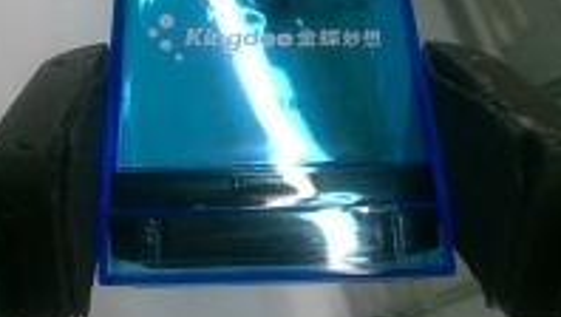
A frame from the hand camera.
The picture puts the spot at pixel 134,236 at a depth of 8.6 centimetres.
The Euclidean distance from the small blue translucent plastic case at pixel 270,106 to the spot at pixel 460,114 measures 2.8 centimetres.
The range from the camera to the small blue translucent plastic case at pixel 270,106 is 9.1 centimetres.
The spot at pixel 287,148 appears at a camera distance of 9.0 centimetres.
